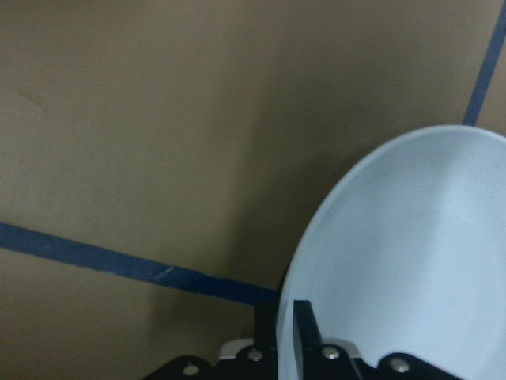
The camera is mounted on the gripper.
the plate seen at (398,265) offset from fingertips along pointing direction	2 inches
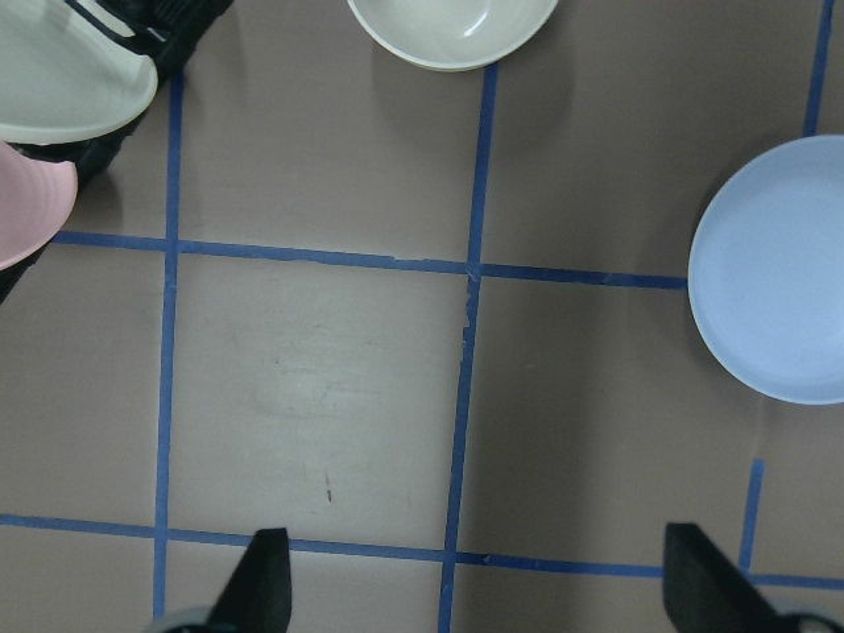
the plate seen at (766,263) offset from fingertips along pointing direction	13 inches
